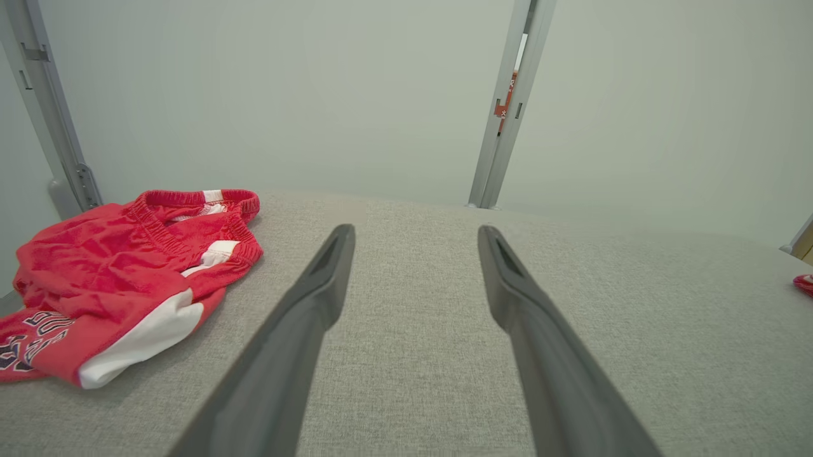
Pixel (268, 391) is 14.4 cm above the work surface.
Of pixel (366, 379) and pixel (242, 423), pixel (242, 423) is higher.
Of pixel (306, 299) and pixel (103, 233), pixel (103, 233) is lower.
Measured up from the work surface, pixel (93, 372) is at 2.6 cm.
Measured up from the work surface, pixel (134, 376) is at 0.0 cm.
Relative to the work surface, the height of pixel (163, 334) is 2.6 cm.
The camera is 20.4 cm above the work surface.
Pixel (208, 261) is 1.9 cm above the work surface.
